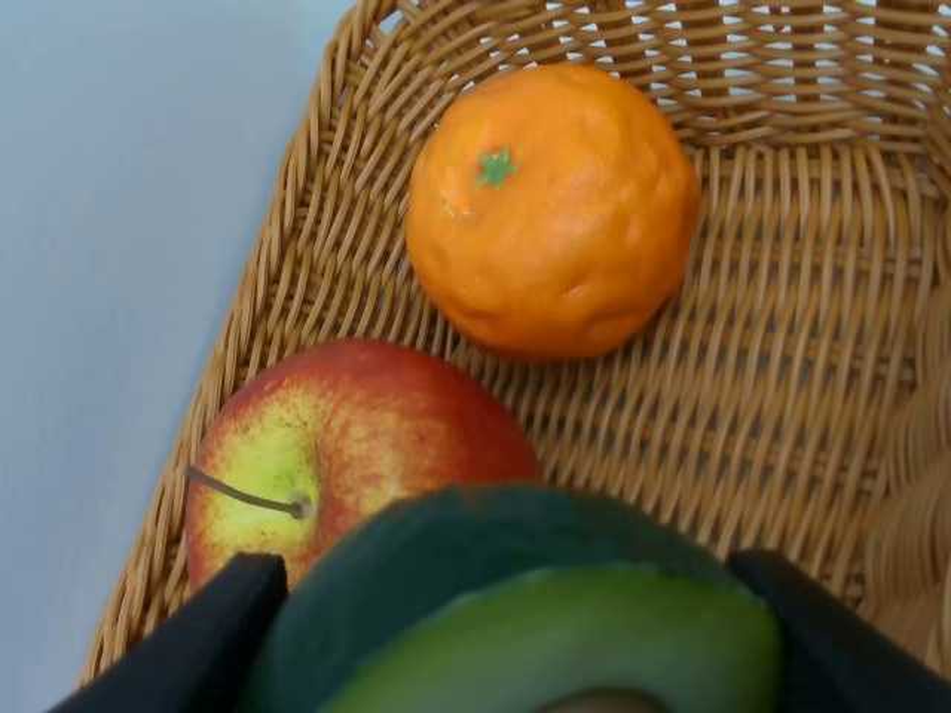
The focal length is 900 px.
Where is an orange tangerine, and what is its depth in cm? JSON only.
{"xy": [552, 208], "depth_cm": 18.1}
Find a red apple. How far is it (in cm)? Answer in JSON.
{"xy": [342, 447], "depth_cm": 17.0}
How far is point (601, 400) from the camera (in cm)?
22.1
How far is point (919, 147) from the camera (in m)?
0.200
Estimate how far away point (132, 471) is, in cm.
23.8
